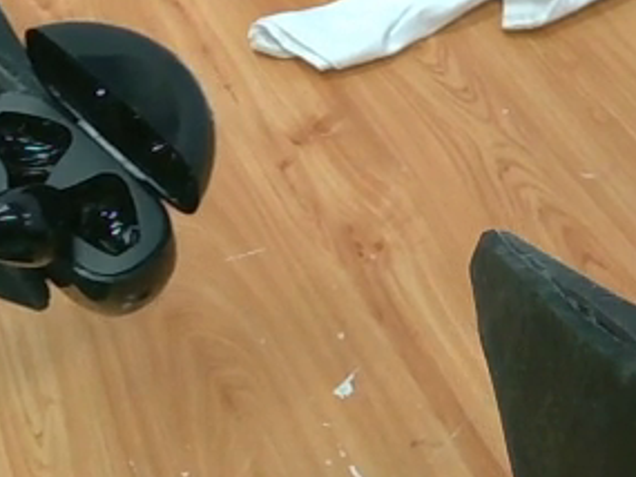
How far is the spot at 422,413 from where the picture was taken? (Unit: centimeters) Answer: 42.9 cm
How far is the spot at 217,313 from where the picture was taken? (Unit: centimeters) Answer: 46.1 cm
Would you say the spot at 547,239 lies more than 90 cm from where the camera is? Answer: No
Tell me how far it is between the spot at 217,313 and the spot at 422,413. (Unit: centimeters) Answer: 11.6 cm
